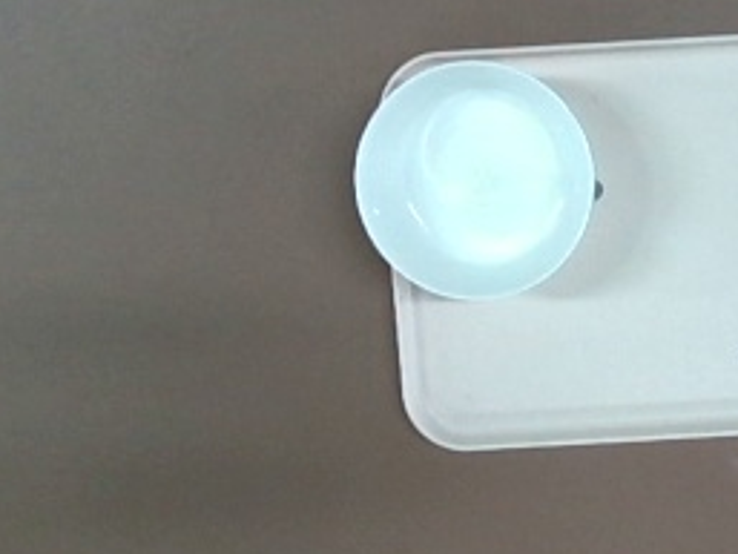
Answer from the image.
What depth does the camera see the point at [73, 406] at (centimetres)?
67.2 centimetres
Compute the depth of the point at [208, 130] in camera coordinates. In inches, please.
24.8 inches
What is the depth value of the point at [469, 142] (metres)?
0.587 metres
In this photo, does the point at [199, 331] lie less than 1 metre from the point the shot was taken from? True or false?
true
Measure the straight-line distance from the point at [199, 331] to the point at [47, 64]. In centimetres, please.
16.6 centimetres
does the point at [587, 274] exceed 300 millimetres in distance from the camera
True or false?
true
